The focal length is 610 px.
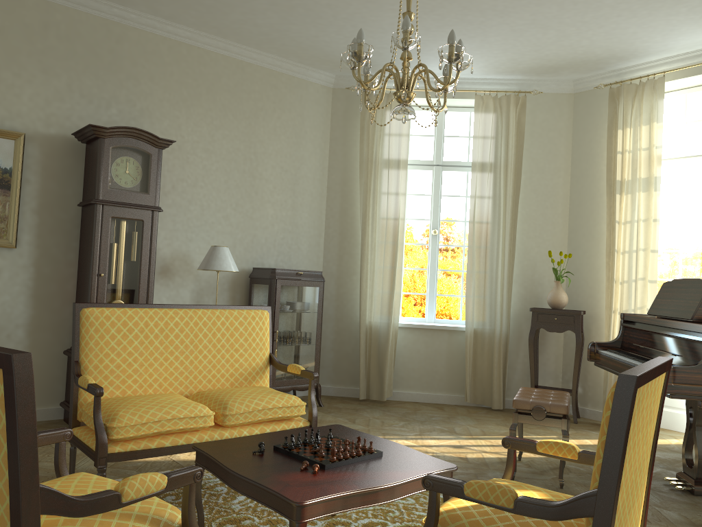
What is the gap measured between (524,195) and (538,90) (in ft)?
3.82

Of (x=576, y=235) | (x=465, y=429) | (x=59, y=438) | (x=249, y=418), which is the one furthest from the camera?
(x=576, y=235)

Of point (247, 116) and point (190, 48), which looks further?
point (247, 116)

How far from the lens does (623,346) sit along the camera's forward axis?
481 centimetres

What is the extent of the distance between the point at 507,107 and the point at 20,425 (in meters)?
6.08

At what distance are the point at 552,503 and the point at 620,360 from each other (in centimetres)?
301

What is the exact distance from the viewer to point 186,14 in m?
5.44

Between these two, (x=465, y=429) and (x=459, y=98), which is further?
(x=459, y=98)

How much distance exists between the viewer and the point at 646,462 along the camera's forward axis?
2.05m

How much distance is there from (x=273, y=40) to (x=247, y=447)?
14.2 feet

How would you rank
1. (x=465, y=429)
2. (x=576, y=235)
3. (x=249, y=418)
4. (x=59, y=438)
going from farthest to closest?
(x=576, y=235) > (x=465, y=429) > (x=249, y=418) > (x=59, y=438)

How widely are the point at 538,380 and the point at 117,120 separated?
16.4 feet

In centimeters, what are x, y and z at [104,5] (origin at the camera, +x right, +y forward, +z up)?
(-214, 529, 224)

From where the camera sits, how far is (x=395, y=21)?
211 inches

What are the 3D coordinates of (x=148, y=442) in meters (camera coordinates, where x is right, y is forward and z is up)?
(-1.05, 3.15, -0.93)

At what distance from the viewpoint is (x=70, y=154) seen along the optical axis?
5190 millimetres

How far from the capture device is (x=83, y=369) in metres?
3.44

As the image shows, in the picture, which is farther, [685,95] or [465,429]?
[685,95]

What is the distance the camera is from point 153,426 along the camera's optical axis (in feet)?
10.3

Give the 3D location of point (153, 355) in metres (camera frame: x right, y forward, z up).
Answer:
(-1.19, 3.69, -0.55)

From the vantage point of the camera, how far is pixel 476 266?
6.65 m

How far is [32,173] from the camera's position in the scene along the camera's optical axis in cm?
501

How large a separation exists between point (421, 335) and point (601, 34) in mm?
3456
